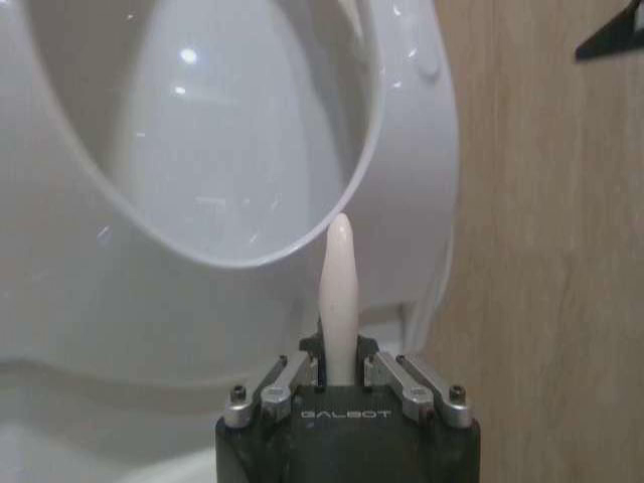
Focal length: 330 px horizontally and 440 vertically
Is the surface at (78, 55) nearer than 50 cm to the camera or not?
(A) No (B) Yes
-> (B)
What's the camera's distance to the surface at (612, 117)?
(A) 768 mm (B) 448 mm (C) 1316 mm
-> (B)
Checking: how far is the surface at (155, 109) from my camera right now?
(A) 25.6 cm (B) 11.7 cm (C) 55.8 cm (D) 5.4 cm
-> (A)
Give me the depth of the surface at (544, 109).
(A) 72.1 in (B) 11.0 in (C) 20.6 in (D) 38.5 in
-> (C)
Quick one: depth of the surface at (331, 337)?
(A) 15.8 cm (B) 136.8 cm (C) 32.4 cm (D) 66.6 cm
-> (A)
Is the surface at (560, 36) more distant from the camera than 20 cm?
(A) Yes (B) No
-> (A)
